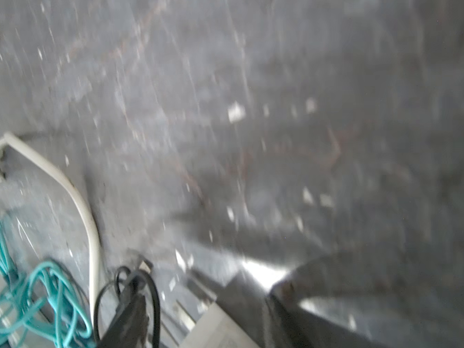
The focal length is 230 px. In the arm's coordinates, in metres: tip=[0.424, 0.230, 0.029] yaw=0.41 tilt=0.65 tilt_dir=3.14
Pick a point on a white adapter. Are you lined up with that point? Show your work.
White adapter: pixel (211, 346)
Going straight down, the gripper lands at: (223, 281)
Error right in the picture ≈ 0.003 m
Error up in the picture ≈ -0.019 m
Picture right, in the arm's axes = (cos(yaw), sin(yaw)) = (cos(0.41), sin(0.41)) = (0.917, 0.399)
Picture up, in the arm's axes = (-sin(yaw), cos(yaw)) = (-0.399, 0.917)
Move = error right · picture right + error up · picture up = 0.003 · (0.917, 0.399) + (-0.019) · (-0.399, 0.917) = (0.010, -0.016) m
New position = tip + move = (0.424, 0.230) + (0.010, -0.016) = (0.434, 0.214) m
Length of the move = √(0.010² + (-0.016)²) = 0.019 m
Lined up (within 0.02 m)? 0.019 < 0.02, so yes
